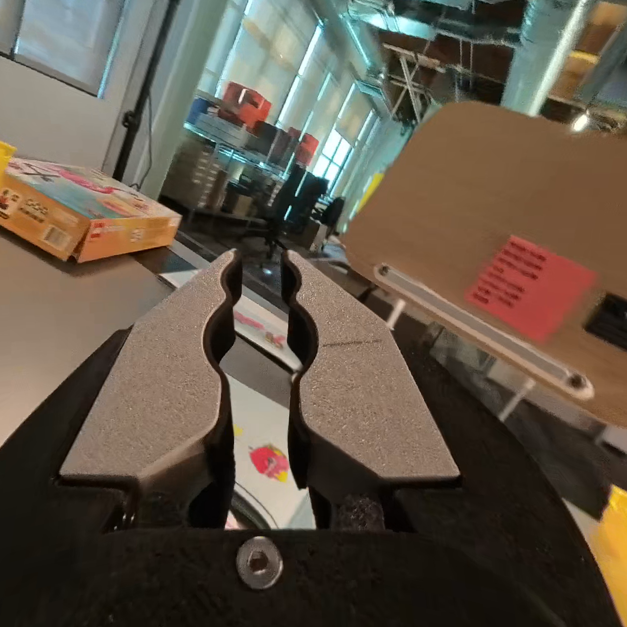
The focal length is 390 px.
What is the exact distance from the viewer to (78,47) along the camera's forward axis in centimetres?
268.6

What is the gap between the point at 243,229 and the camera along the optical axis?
476.4 cm

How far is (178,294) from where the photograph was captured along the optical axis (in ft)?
0.344

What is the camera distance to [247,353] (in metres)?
0.481

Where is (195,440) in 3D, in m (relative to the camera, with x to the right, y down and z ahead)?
(-0.022, 0.022, 0.069)

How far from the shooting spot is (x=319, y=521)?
288 millimetres

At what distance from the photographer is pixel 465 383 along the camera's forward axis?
347.3 centimetres

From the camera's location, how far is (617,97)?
3220 millimetres

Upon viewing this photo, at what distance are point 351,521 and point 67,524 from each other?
0.137ft

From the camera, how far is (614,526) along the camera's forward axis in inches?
14.27

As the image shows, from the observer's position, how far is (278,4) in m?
4.304

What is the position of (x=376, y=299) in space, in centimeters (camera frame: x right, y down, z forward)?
(43.0, -12.0, 300.1)

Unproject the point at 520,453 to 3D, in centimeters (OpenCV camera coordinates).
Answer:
(3.4, 2.3, 7.5)
